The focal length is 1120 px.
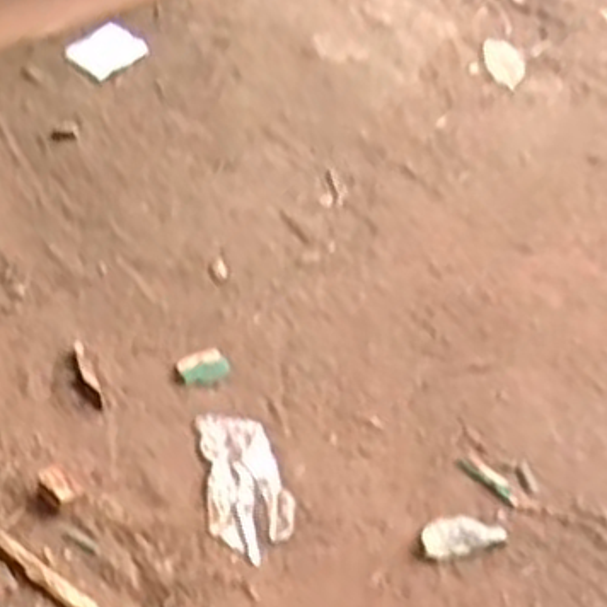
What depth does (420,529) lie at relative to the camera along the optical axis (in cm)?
88.4

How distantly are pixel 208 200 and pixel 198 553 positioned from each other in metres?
0.393

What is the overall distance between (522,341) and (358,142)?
0.289 metres

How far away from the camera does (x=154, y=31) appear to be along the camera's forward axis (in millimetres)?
1265

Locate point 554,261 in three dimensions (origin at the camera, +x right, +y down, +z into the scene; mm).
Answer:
(236, -39, 1108)

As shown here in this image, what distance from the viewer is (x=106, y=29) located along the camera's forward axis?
4.063 feet

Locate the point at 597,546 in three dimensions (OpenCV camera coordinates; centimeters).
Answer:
(22.5, 18.8, 89.6)

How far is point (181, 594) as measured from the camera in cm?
80.4

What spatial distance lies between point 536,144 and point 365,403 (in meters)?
0.420

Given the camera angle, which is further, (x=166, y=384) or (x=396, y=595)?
(x=166, y=384)

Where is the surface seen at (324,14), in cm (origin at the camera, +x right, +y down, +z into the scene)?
(2.1, -32.9, 130.8)

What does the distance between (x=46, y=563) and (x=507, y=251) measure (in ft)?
1.779

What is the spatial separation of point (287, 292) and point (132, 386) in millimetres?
180

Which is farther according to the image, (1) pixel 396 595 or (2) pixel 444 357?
(2) pixel 444 357

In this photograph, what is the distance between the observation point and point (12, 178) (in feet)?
3.581

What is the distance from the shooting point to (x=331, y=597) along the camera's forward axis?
833 mm

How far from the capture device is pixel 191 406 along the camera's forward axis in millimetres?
932

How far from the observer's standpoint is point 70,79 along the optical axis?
119.1cm

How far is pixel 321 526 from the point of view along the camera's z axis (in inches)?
34.37

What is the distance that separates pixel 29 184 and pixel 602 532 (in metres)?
0.609
